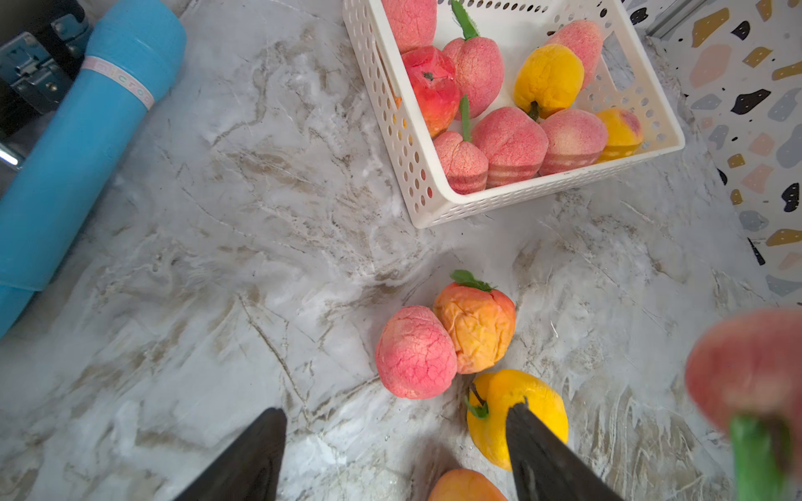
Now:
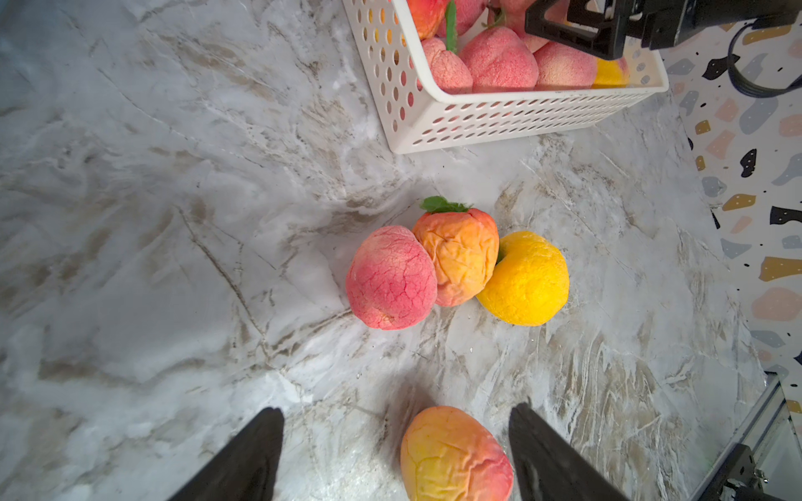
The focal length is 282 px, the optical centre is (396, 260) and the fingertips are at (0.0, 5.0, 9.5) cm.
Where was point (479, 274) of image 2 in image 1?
[491, 352]
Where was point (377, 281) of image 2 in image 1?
[402, 366]
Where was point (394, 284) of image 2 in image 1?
[418, 368]
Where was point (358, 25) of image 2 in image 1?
[384, 122]
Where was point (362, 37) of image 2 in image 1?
[387, 132]
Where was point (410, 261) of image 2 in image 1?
[431, 346]
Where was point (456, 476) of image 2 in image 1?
out of view
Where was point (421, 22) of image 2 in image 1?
[437, 121]
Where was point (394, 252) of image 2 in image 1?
[417, 338]
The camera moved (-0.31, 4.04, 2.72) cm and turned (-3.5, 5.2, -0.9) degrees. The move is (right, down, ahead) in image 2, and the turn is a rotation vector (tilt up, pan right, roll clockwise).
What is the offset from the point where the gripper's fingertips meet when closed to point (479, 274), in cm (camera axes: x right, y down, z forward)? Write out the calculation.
Match in image 1: (491, 352)
Lens distortion: small, but non-square pixels can throw off triangulation
Depth ≈ 19.1 cm
Right of the camera = (x − centre x) × depth / focal length = (479 − 396) × 19.1 / 282 = 5.6 cm
Down from the camera = (y − centre y) × depth / focal length = (274 − 260) × 19.1 / 282 = 0.9 cm
From the fingertips = (right, down, depth) − fingertips = (5.6, 0.9, 19.1) − (0.0, 5.0, 9.5) = (5.6, -4.1, 9.6) cm
Between the fingers? no
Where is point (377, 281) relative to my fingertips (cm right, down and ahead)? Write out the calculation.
Match in image 1: (402, 366)
Lens distortion: small, but non-square pixels can throw off triangulation
Depth ≈ 16.3 cm
Right of the camera = (x − centre x) × depth / focal length = (377 − 396) × 16.3 / 282 = -1.1 cm
Down from the camera = (y − centre y) × depth / focal length = (281 − 260) × 16.3 / 282 = 1.2 cm
From the fingertips = (right, down, depth) − fingertips = (-1.1, 1.2, 16.3) − (0.0, 5.0, 9.5) = (-1.1, -3.8, 6.8) cm
Between the fingers? no
